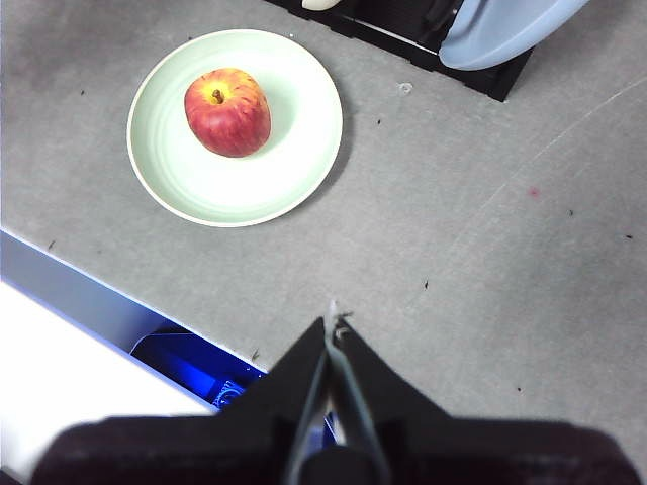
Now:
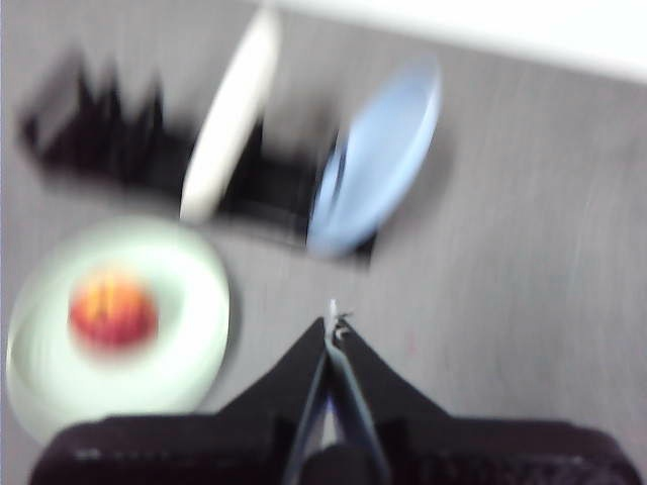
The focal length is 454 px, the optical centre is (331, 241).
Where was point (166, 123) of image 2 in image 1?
out of view
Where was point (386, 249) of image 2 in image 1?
[530, 80]
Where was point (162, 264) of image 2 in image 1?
[279, 61]
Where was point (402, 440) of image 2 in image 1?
on the gripper
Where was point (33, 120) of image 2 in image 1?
out of view
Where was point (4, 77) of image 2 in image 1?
out of view
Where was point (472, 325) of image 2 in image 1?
[614, 183]
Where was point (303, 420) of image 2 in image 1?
on the gripper
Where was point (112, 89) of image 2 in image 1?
out of view
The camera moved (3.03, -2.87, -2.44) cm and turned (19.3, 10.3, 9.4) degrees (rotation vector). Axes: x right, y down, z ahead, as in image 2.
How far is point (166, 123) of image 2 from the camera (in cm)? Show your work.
In image 1: out of view, so can't triangulate
Estimated depth ≈ 61.0 cm
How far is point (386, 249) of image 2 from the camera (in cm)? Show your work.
In image 1: (530, 80)
Lens distortion: small
With the camera's turn undone = (530, 80) rotated by (-19.3, -10.3, -9.4) degrees = (416, 223)
Parallax in x = 416 − 386 = 30 px
Pixels from centre = 416 − 331 = 85 px
Depth = (focal length × move right − pixels from centre × move ahead) ÷ parallax = (454 × 3.03 − 85 × (-2.44)) ÷ 30 = (1375.62 − (-207.4)) ÷ 30 = 1583.02 ÷ 30 = 52.8 cm
